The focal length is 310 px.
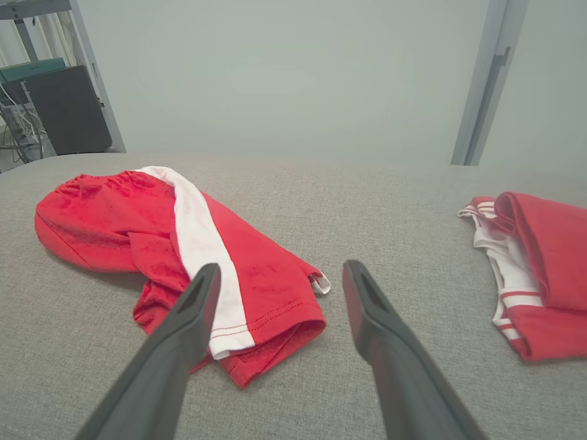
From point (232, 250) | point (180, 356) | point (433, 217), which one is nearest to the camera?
point (180, 356)

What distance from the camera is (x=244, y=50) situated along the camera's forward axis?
2.484 ft

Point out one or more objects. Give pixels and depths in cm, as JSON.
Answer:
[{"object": "leg hem", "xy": [278, 342], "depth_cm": 19.7}]

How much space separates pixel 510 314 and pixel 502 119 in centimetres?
65.7

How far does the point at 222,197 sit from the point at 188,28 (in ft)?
1.97

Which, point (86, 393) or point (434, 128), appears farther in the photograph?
point (434, 128)

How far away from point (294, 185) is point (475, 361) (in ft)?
0.92

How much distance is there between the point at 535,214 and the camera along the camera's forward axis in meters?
0.25

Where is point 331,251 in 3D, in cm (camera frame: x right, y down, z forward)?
(3.5, 3.0, 28.5)

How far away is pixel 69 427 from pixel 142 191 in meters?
0.23

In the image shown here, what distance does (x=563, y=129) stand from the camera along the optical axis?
69.3 cm

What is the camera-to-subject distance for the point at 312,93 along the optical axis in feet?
2.54

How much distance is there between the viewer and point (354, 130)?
0.80 meters

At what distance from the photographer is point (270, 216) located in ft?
1.11

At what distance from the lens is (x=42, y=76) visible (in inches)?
55.06

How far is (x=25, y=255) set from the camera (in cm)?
30.2

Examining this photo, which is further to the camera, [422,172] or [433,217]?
[422,172]

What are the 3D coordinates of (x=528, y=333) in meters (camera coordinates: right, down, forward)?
(0.154, 0.074, 0.198)
